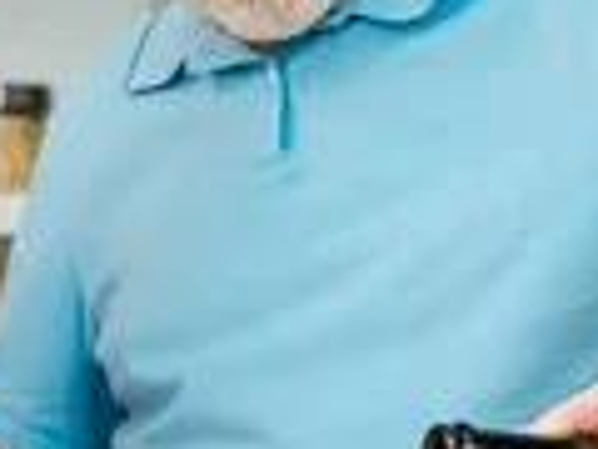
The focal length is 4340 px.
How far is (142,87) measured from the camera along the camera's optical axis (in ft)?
9.12

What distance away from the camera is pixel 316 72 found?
2680 millimetres

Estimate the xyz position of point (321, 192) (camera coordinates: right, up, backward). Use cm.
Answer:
(1, 2, -265)

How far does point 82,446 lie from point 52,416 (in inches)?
1.2

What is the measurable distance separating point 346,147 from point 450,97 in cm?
7

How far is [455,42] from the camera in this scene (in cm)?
266

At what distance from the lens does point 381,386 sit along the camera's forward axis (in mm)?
2574

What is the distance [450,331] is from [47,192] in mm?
367

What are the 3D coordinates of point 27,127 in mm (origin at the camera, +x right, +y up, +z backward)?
(-314, 112, -5011)

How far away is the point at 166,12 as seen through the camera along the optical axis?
113 inches

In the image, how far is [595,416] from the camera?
2.23 meters

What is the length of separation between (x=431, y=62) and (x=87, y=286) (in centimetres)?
28

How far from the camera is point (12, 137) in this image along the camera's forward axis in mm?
5003

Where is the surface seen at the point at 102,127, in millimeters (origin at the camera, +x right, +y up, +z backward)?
(-127, 63, -2793)

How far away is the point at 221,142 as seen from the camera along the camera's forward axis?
2.71 m

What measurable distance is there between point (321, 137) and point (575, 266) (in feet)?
0.65

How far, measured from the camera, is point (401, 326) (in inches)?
101
